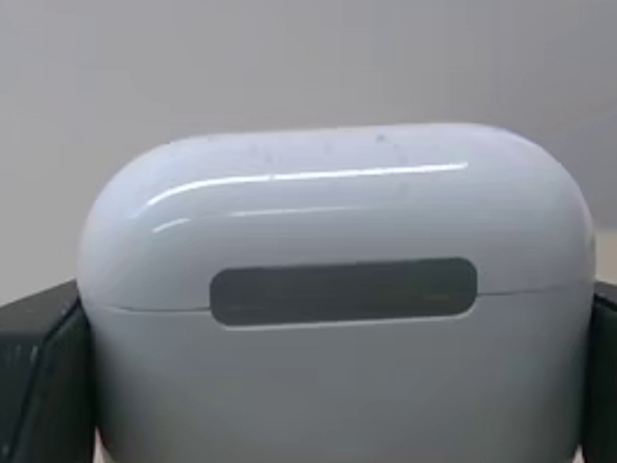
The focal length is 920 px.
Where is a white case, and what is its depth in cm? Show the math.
Position in the image: (341, 315)
Endpoints: (96, 345), (587, 322)
Apparent span = sqrt((587 - 96)^2 + (345 - 322)^2) = 492 px
Physical span: about 4.7 cm
Distance = focal length * physical span / apparent span = 920 * 4.7 / 492 = 8.8 cm
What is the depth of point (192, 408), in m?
0.087
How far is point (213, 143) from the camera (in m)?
0.089
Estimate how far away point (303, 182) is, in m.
0.084
